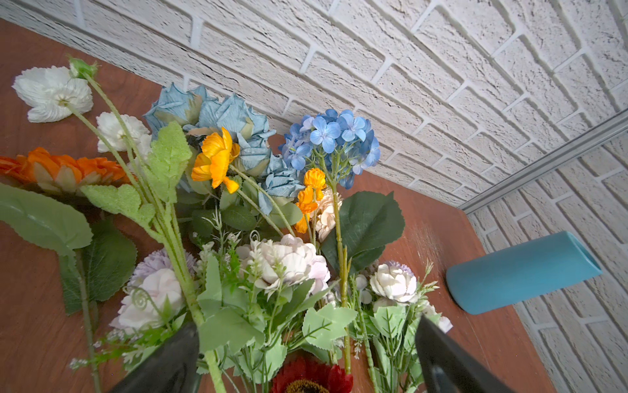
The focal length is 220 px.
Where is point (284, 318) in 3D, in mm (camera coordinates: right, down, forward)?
(-21, 93, 193)

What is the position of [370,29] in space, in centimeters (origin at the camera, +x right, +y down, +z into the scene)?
(10.2, -27.1, 36.4)

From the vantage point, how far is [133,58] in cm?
36.3

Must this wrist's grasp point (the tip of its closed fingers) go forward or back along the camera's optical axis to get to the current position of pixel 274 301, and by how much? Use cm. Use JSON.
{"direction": "forward", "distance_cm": 9.5}

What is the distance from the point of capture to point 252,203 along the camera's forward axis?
26.3 cm

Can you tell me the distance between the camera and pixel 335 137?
32.7 cm

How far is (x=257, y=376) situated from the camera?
7.99 inches

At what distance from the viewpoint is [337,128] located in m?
0.328

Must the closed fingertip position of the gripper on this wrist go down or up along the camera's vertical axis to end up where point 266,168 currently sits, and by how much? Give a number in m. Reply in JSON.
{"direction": "up", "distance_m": 0.092}

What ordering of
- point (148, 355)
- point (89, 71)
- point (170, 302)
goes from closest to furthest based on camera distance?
1. point (148, 355)
2. point (170, 302)
3. point (89, 71)

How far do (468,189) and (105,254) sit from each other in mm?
899

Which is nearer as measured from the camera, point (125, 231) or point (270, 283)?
point (270, 283)

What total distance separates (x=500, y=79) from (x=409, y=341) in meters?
0.506

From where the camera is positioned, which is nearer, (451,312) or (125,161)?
(125,161)

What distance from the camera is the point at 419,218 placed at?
58.6cm

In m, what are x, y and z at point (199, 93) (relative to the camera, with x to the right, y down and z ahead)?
(-0.135, -0.128, 0.272)

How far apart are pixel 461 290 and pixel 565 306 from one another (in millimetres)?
352

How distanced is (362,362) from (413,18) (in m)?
0.498

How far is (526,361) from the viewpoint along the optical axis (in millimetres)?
509

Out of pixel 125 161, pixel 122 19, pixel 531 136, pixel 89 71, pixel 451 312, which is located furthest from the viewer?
pixel 531 136

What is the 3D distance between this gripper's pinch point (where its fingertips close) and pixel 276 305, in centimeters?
10.2

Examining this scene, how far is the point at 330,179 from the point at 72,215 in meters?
0.296

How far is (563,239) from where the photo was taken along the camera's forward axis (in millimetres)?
362

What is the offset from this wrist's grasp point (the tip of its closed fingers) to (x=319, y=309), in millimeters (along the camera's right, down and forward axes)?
(15, 71, 183)

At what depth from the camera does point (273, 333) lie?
19.2 centimetres

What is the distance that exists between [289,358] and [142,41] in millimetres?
485

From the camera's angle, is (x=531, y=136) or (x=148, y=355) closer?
(x=148, y=355)
